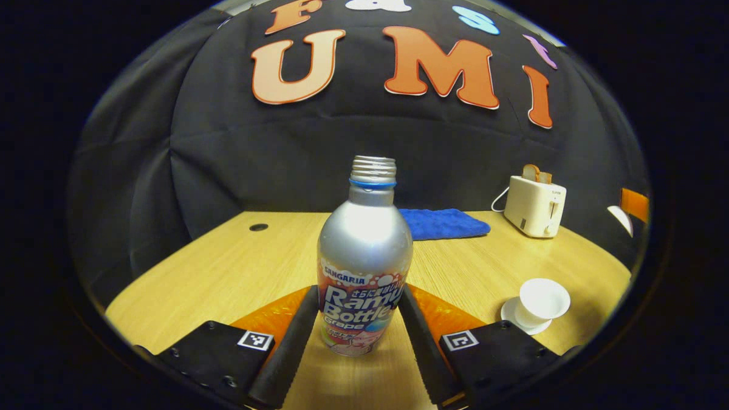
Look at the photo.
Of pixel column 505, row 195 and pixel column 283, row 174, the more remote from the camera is pixel column 505, row 195.
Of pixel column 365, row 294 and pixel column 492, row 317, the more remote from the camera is pixel column 492, row 317.
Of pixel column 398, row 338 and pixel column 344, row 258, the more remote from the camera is pixel column 398, row 338.
